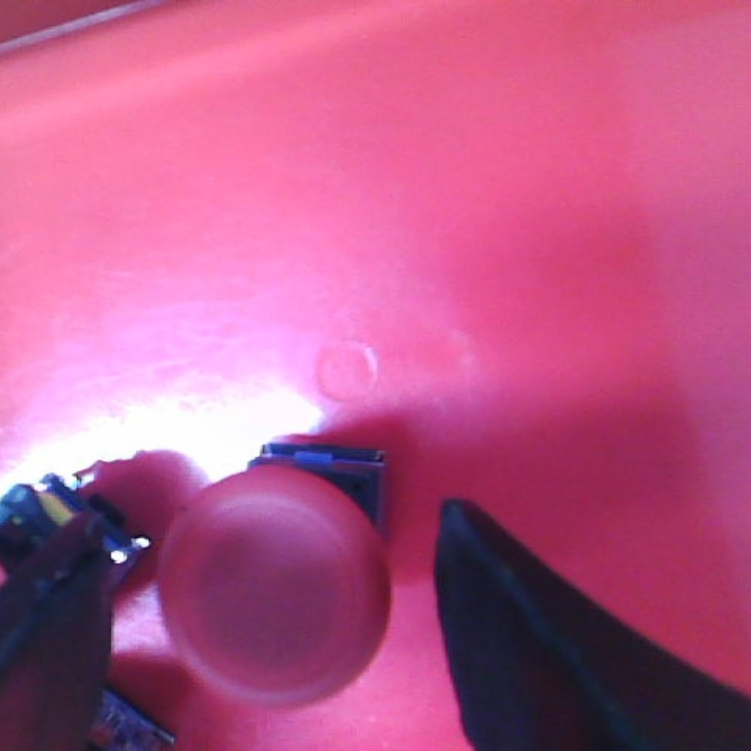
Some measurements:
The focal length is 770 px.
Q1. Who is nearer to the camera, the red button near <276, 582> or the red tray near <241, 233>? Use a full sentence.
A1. Of the red button near <276, 582> and the red tray near <241, 233>, nearest the camera position is the red button.

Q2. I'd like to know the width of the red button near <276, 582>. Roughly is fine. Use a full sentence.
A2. The physical width of the red button near <276, 582> comes out to 38 millimeters.

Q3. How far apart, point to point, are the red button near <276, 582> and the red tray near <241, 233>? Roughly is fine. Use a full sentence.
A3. Measured in 3D, the distance from the red button near <276, 582> to the red tray near <241, 233> is 107 millimeters.

